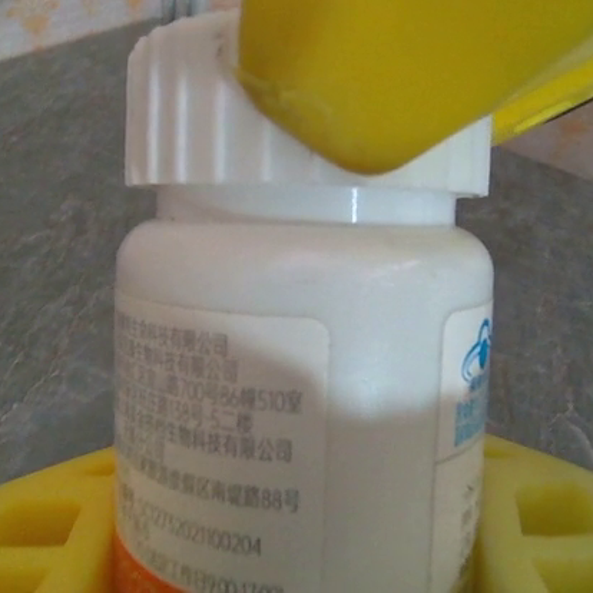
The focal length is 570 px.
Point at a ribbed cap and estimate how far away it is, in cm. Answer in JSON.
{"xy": [196, 131], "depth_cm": 5.6}
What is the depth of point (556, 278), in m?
0.40
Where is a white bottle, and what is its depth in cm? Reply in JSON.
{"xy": [305, 300], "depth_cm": 5.1}
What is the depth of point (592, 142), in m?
0.57
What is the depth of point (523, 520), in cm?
6.7
